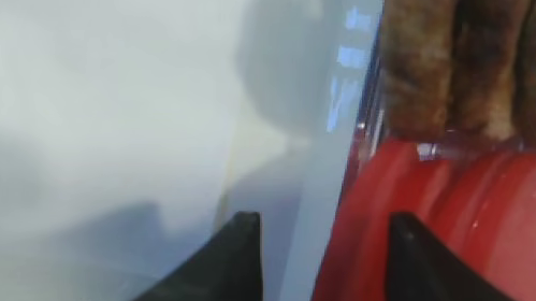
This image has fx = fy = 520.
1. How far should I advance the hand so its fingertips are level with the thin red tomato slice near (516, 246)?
The approach depth from the fingertips to the thin red tomato slice near (516, 246) is about 3.3 cm.
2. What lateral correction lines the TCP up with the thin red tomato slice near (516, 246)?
The left/right gap between the gripper fingers and the thin red tomato slice near (516, 246) measures 5.8 cm to the right.
